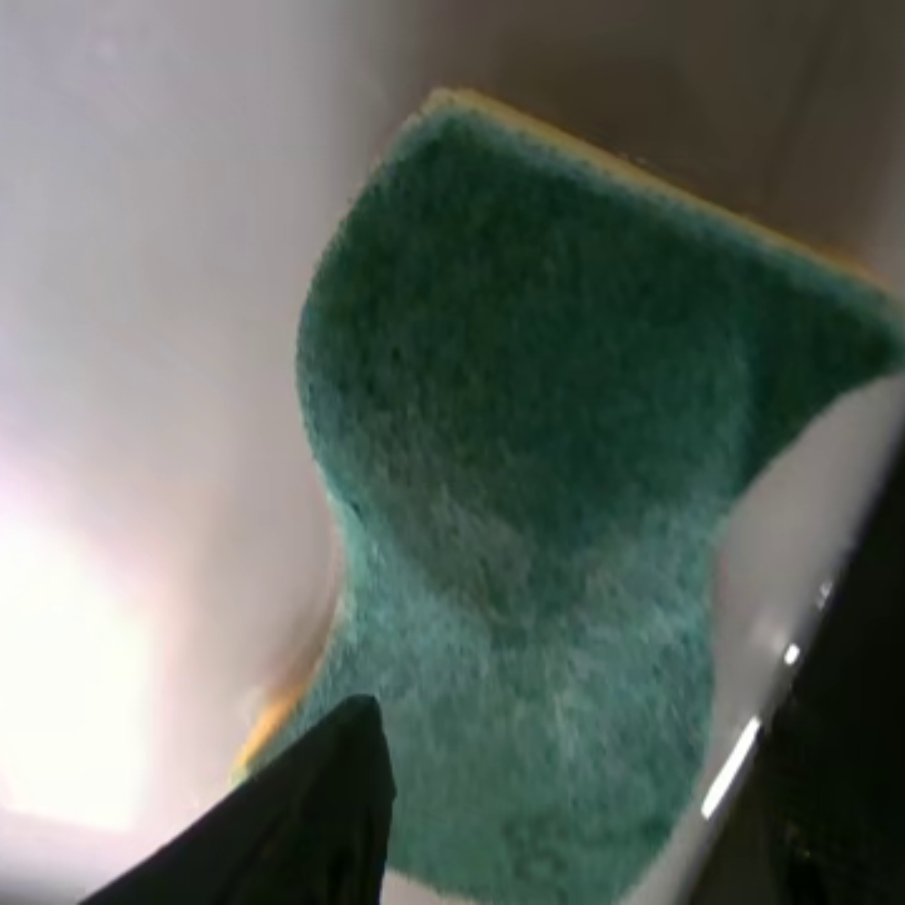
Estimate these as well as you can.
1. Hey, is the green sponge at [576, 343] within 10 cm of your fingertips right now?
yes
